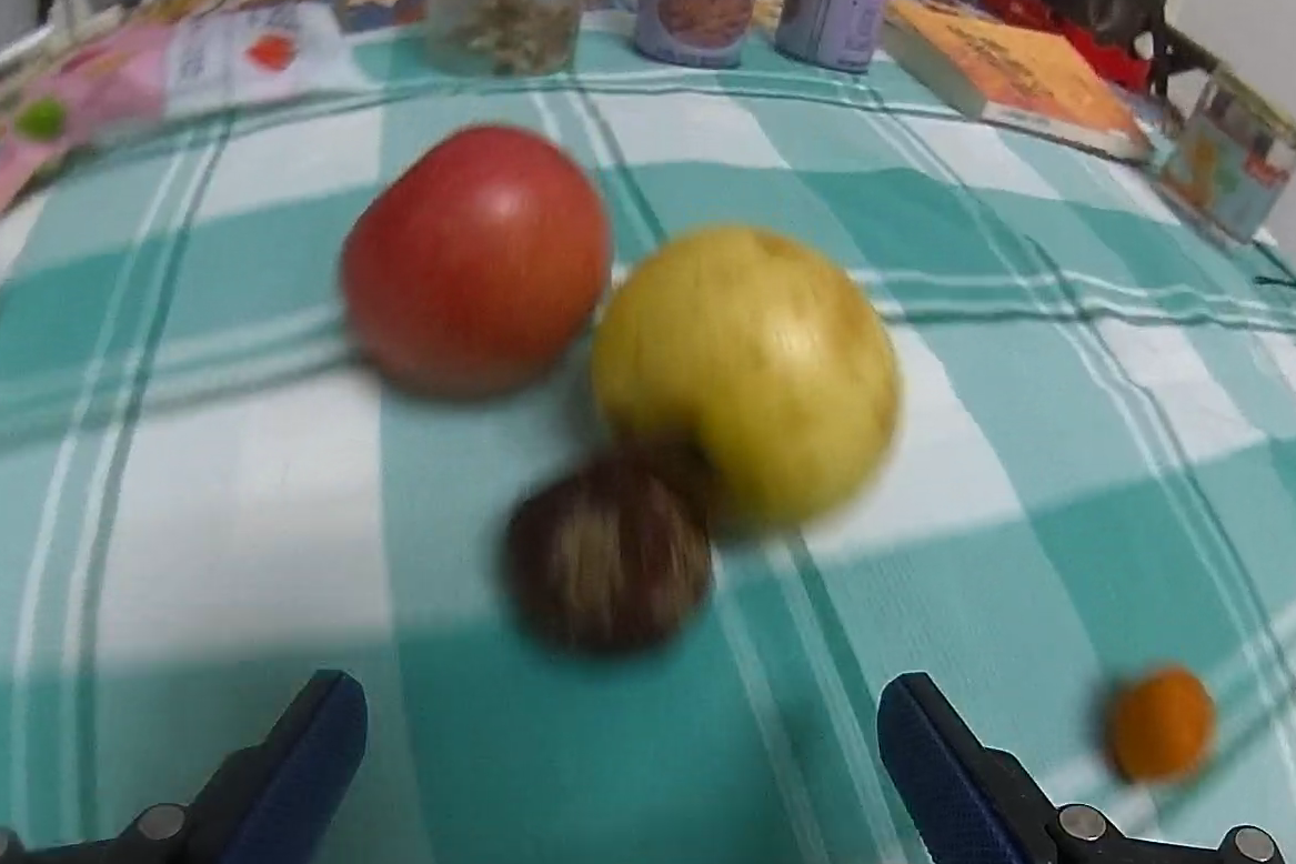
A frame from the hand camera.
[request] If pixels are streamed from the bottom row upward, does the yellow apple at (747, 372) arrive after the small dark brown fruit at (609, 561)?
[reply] yes
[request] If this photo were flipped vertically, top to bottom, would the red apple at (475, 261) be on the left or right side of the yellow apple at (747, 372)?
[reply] left
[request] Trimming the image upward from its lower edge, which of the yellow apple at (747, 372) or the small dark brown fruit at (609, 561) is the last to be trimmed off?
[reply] the yellow apple
